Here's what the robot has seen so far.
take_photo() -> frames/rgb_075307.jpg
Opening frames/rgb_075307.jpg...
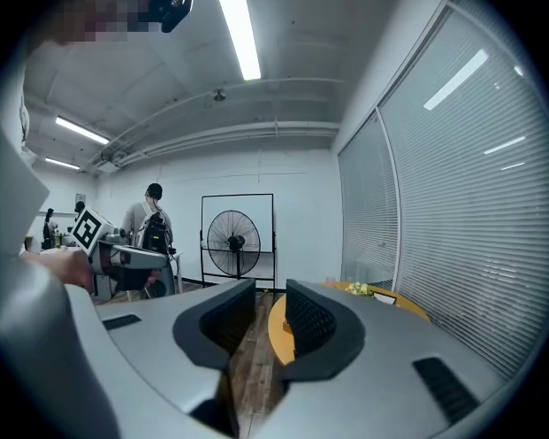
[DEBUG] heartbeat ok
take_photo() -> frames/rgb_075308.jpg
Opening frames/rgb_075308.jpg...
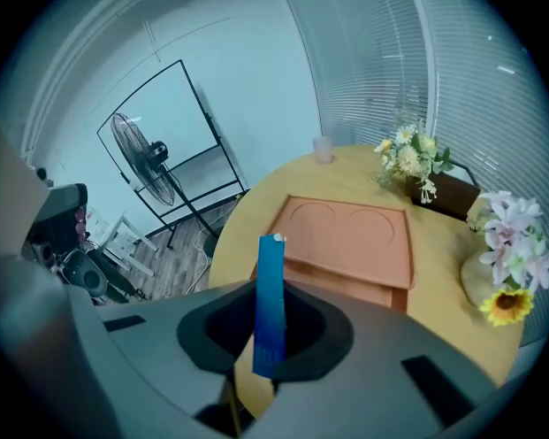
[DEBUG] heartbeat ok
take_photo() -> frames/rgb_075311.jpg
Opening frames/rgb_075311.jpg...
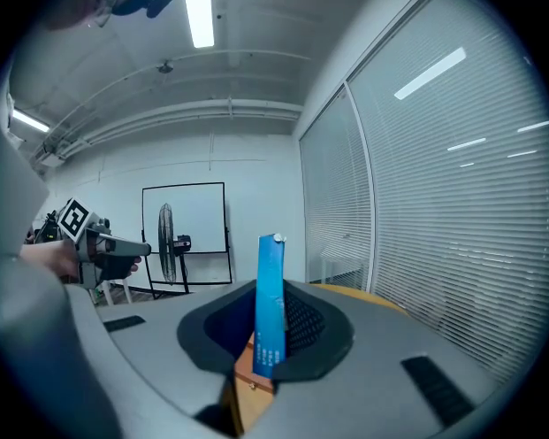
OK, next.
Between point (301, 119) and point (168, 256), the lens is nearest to point (168, 256).
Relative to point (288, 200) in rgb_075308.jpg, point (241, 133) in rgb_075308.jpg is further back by 1.2 m.
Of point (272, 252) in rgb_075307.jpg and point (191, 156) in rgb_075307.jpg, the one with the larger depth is point (191, 156) in rgb_075307.jpg.
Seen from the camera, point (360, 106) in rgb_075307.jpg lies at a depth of 1.2 m.
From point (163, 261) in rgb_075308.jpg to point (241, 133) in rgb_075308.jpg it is 2.0 m.
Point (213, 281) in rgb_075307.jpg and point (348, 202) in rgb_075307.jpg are 2.9 m apart.
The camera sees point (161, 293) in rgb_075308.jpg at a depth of 1.2 m.
